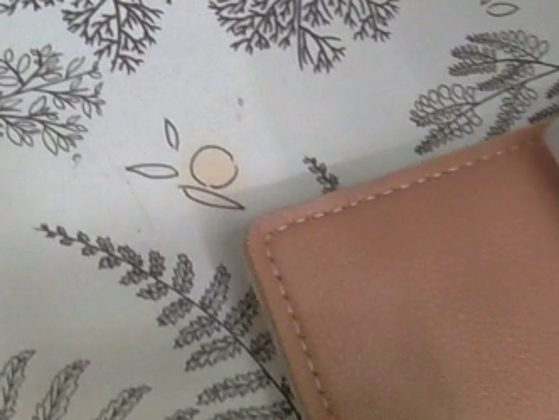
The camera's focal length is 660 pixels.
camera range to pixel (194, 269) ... 4.1 in
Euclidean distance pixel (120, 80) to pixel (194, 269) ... 1.3 in
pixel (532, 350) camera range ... 4.0 in
